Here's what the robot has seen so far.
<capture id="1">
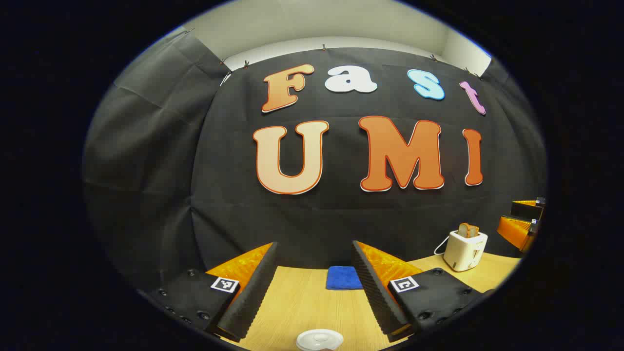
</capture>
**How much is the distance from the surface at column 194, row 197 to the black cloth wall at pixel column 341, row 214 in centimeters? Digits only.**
66.1

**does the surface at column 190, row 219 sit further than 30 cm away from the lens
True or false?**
true

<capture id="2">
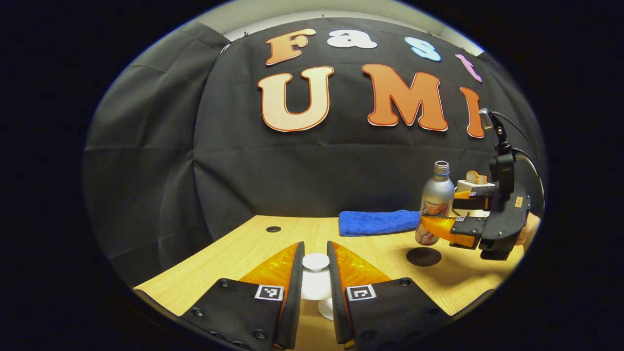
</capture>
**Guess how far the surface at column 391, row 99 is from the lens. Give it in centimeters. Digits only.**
46.5

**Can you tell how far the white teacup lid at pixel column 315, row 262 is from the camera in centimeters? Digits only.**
10.5

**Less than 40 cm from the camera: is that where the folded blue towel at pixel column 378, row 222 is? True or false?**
false

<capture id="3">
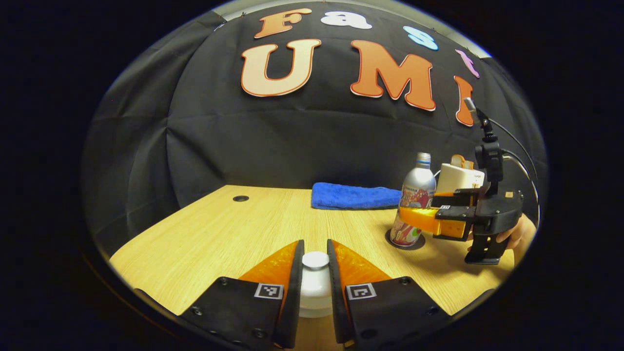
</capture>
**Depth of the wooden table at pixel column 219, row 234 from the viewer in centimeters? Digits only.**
27.5

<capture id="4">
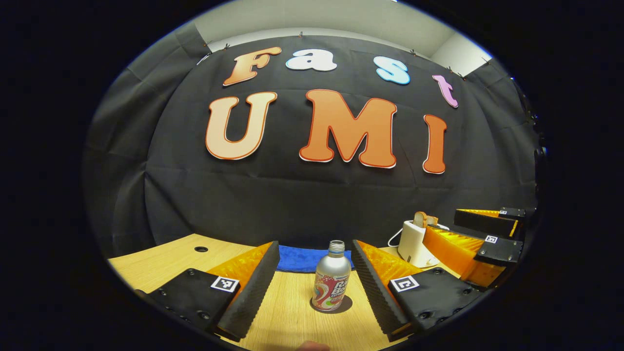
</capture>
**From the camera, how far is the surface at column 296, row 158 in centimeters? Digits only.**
53.9

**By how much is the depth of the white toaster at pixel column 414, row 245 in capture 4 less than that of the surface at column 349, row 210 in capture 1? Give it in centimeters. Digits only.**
16.2

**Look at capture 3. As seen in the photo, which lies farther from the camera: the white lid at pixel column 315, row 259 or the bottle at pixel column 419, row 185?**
bottle

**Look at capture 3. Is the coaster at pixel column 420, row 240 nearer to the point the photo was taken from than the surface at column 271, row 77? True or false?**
true

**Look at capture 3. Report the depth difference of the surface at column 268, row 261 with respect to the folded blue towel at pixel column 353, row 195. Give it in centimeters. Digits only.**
-39.4

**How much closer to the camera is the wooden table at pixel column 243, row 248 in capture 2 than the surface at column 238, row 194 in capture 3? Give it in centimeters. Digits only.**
14.8

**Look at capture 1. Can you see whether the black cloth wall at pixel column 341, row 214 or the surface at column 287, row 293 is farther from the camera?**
black cloth wall at pixel column 341, row 214

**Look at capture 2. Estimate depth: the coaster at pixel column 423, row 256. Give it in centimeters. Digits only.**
27.2

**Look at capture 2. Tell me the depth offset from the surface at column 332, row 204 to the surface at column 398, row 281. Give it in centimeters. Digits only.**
-55.2

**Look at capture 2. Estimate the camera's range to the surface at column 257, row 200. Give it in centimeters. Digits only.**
62.5

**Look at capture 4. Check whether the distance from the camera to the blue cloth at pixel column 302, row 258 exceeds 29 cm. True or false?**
true

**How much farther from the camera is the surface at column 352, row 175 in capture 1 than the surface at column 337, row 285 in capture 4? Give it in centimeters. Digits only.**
33.9

